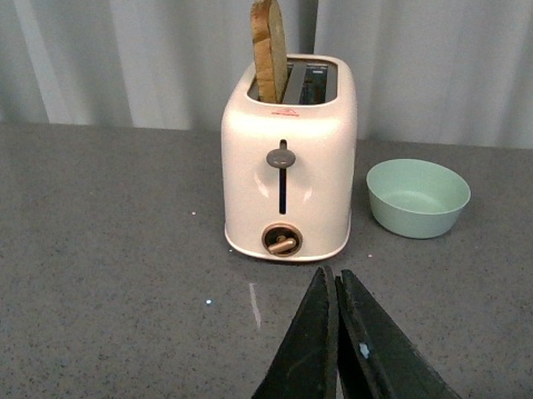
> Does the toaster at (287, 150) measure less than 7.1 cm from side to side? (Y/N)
N
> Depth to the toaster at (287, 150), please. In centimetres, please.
approx. 37.1 cm
